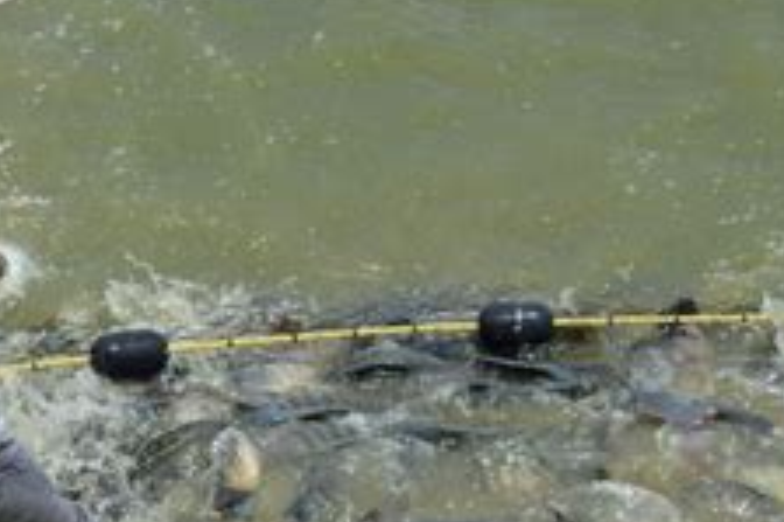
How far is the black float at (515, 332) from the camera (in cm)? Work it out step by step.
Opposite edges: (476, 330), (556, 330)
Physical size ≈ 29.8 cm
Size in the image = 556 - 476 = 80 px
Focal length ≈ 1730 px
Depth = focal length · physical size / size in the image = 1730 · 29.8 / 80 = 644.4 cm
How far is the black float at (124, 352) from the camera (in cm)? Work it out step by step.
Opposite edges: (88, 354), (171, 355)
Physical size ≈ 29.7 cm
Size in the image = √((171 - 88)² + (355 - 354)²) = 83 px
Depth = focal length · physical size / size in the image = 1730 · 29.7 / 83 = 619.0 cm
